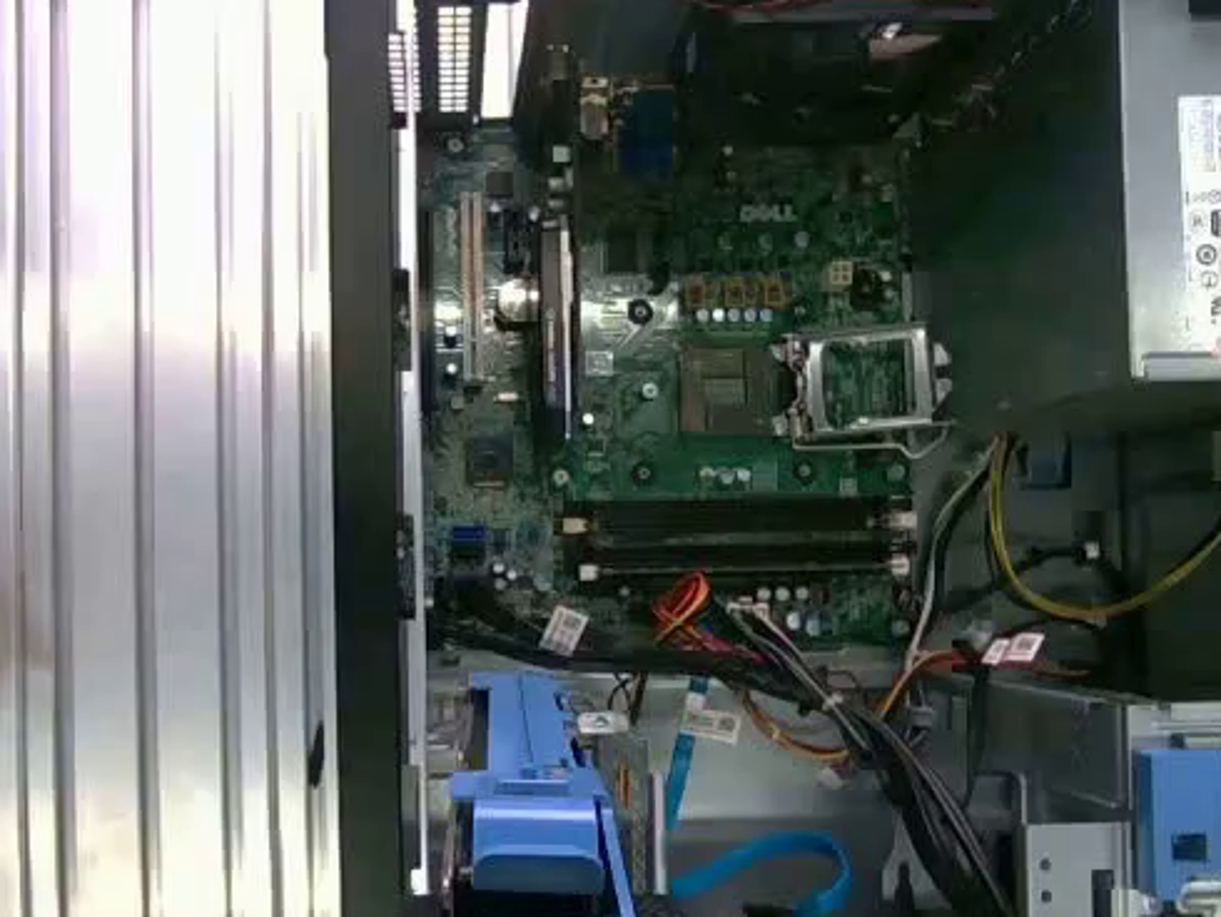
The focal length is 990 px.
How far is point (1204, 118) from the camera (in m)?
0.32
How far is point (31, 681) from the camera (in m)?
0.47
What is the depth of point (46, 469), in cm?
47.1
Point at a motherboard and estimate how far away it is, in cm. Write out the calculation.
Pixel: (636, 312)
Opposite edges: (651, 599), (683, 149)
Size in the image = √((683 − 651)² + (599 − 149)²) = 451 px
Physical size ≈ 21.1 cm
Distance from the camera = focal length × physical size / size in the image = 990 × 21.1 / 451 = 46.3 cm
